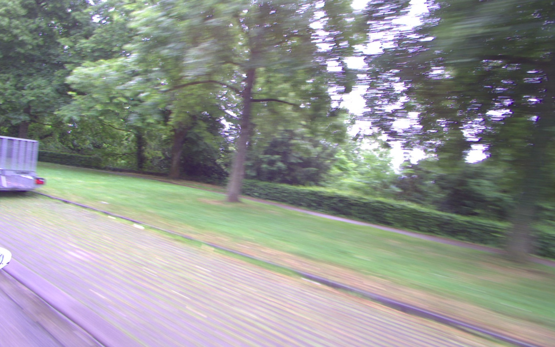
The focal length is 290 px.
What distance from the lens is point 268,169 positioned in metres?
18.4

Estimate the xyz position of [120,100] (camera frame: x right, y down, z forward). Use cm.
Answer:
(-849, -420, 1536)

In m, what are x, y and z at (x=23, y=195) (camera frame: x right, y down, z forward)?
(-7.69, 0.41, 8.59)

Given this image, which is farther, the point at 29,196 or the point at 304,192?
the point at 304,192

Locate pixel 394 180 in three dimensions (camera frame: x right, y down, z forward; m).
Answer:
(7.46, -0.08, 18.35)

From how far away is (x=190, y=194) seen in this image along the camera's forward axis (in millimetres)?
12969

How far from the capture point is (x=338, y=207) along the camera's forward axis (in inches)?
625

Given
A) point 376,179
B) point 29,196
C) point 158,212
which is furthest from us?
point 376,179

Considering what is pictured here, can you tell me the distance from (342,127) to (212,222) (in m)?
7.51

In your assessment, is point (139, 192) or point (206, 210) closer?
point (206, 210)

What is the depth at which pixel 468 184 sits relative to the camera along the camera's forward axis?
13.3 meters

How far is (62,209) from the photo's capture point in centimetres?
722

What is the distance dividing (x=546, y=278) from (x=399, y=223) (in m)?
8.89

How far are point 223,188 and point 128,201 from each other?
1530 cm

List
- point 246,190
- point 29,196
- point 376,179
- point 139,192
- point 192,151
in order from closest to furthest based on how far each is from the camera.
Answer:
1. point 29,196
2. point 139,192
3. point 376,179
4. point 246,190
5. point 192,151

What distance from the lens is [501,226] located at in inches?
477

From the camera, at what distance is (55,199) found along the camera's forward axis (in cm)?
837

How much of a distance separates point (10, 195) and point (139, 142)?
22.6 m

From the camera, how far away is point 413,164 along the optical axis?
17.9 m

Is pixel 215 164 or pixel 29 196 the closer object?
pixel 29 196

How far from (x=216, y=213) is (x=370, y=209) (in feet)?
31.3

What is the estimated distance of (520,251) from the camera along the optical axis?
6.17 m

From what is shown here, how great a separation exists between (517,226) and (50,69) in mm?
23712
